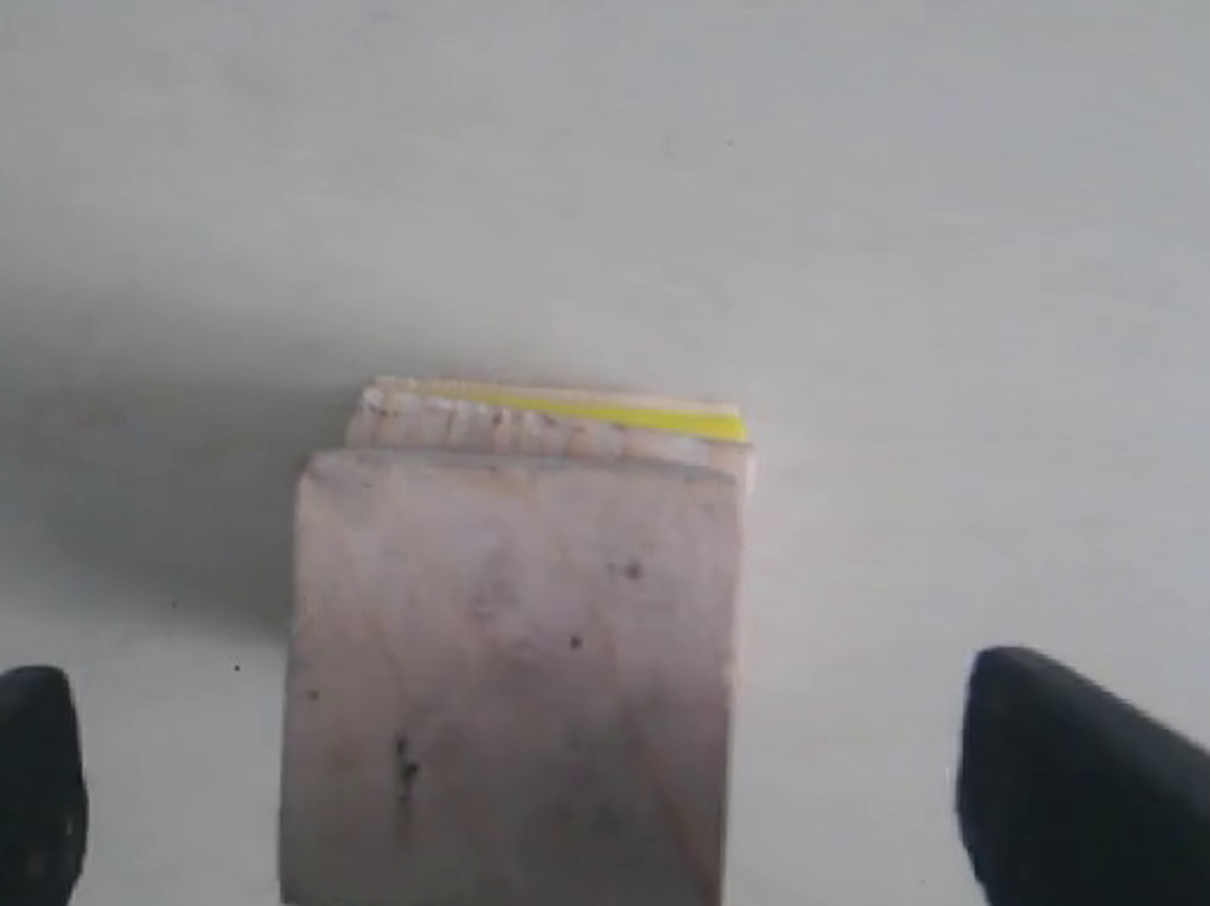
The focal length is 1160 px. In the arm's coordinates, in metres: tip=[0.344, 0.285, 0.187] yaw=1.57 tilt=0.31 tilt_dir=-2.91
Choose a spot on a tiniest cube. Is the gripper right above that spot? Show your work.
Tiniest cube: at (507, 688)
Spot straight below the gripper: (522, 746)
Gap right in the image: about -0.001 m
Gap up in the image: about 0.011 m
Image right, in the arm's axes = (cos(yaw), sin(yaw)) = (cos(1.57), sin(1.57)) = (0.001, 1.000)
Image up, in the arm's axes = (-sin(yaw), cos(yaw)) = (-1.000, 0.001)
Move = gap right * image right + gap up * image up = -0.001 * (0.001, 1.000) + 0.011 * (-1.000, 0.001) = (-0.011, -0.001) m
New position = tip + move = (0.344, 0.285) + (-0.011, -0.001) = (0.333, 0.284) m
Distance to move = sqrt((-0.011)^2 + (-0.001)^2) = 0.011 m
Lined up (within 0.02 m)? 0.011 < 0.02, so yes
